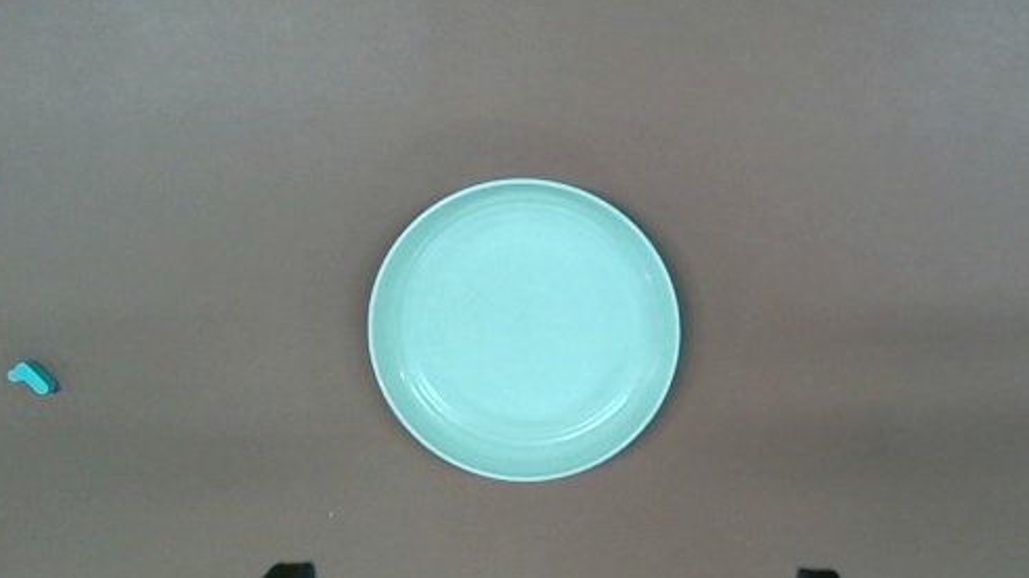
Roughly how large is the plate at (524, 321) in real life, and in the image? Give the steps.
True size: about 19.8 cm
Opposite edges: (369, 329), (680, 329)
Size in the image = 680 - 369 = 311 px
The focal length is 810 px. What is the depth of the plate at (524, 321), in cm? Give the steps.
Depth = focal length * true size / size in the image = 810 * 19.8 / 311 = 51.6 cm
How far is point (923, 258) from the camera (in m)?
0.54
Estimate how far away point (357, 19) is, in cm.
50.4
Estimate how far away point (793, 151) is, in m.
0.52
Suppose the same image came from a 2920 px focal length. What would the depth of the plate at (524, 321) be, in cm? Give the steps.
Depth = focal length * true size / size in the image = 2920 * 19.8 / 311 = 185.9 cm
